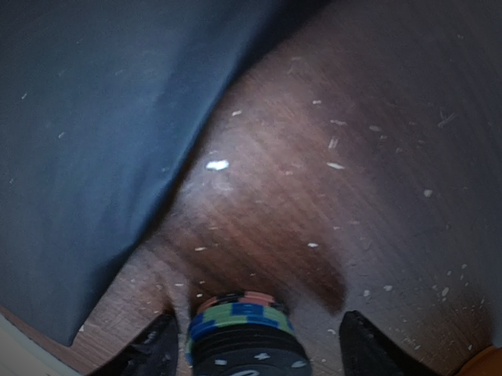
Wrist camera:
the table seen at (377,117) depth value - 7 centimetres
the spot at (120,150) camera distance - 7 centimetres
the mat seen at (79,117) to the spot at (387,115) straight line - 9 centimetres
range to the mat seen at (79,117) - 6 centimetres
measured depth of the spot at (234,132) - 7 centimetres
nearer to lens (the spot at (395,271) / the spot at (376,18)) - The spot at (376,18)
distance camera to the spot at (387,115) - 7 centimetres
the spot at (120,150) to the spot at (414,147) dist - 9 centimetres
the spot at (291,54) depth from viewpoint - 6 centimetres
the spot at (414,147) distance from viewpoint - 7 centimetres
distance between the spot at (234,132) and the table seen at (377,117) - 4 centimetres
